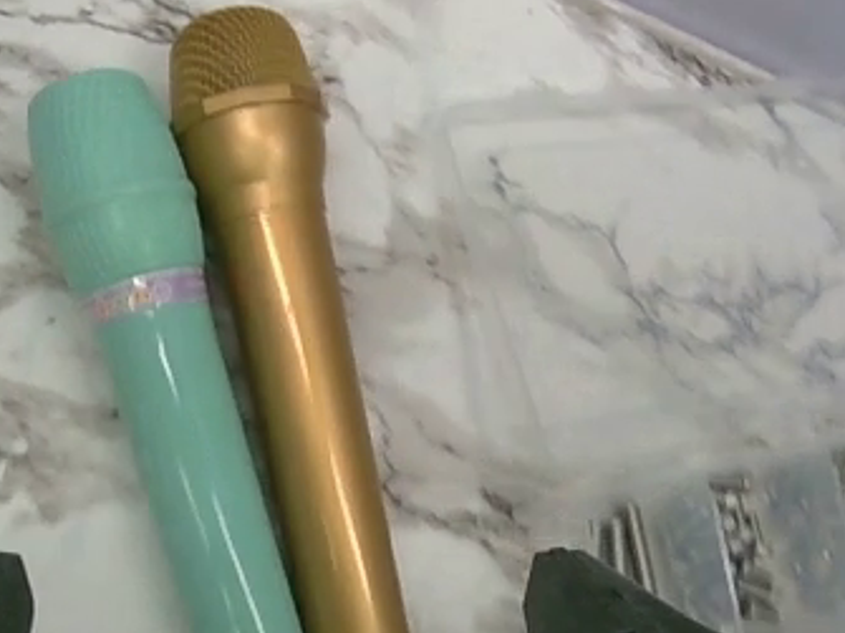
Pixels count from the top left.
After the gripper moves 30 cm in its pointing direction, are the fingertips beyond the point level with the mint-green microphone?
yes

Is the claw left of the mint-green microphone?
no

